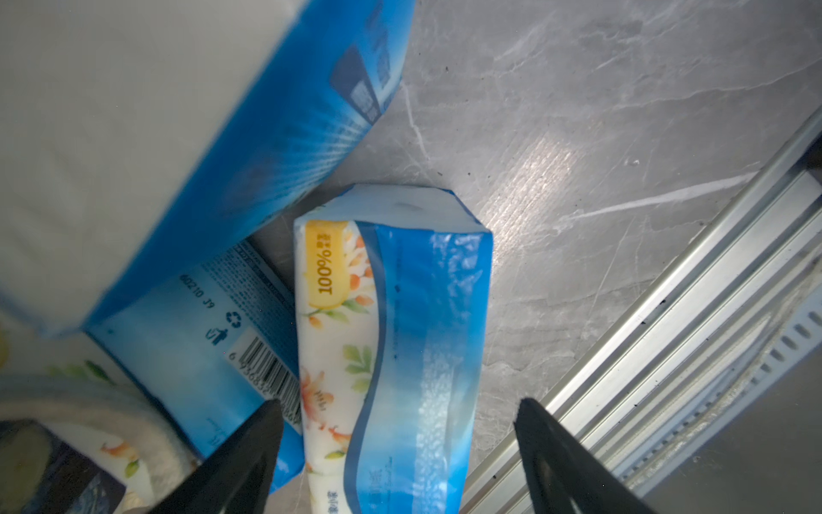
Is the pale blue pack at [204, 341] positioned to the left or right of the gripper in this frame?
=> left
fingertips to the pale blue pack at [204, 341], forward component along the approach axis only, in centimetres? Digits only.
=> 1.9
